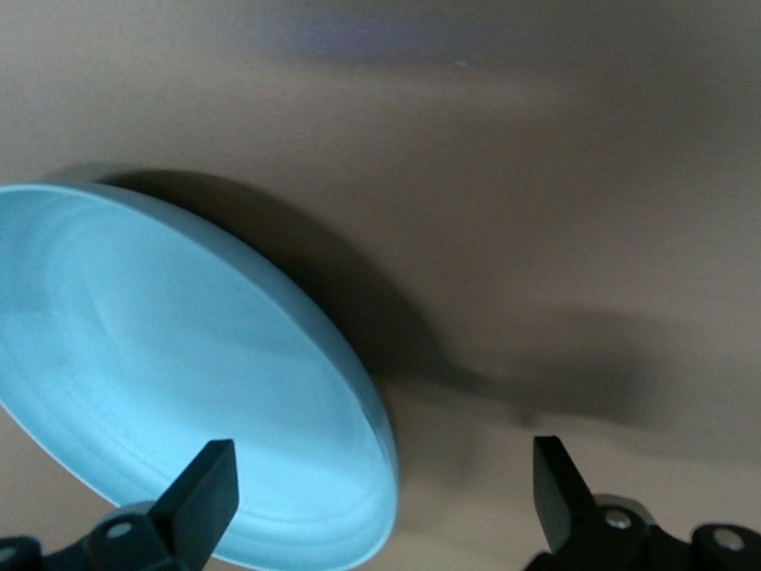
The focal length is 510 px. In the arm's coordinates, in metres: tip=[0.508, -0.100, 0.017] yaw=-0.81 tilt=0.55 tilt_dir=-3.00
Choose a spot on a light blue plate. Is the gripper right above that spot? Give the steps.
Light blue plate: pixel (154, 339)
Going straight down, the gripper lands at: (392, 432)
Offset right in the picture ≈ -0.109 m
Offset up in the picture ≈ 0.002 m
Picture right, in the arm's axes = (cos(yaw), sin(yaw)) = (cos(-0.81), sin(-0.81)) = (0.689, -0.724)
Picture up, in the arm's axes = (-sin(yaw), cos(yaw)) = (0.724, 0.689)
Move = offset right · picture right + offset up · picture up = -0.109 · (0.689, -0.724) + 0.002 · (0.724, 0.689) = (-0.074, 0.080) m
New position = tip + move = (0.508, -0.100) + (-0.074, 0.080) = (0.434, -0.020) m
Length of the move = √((-0.074)² + 0.080²) = 0.109 m
Lined up (within 0.02 m)? 0.109 ≥ 0.02, so no
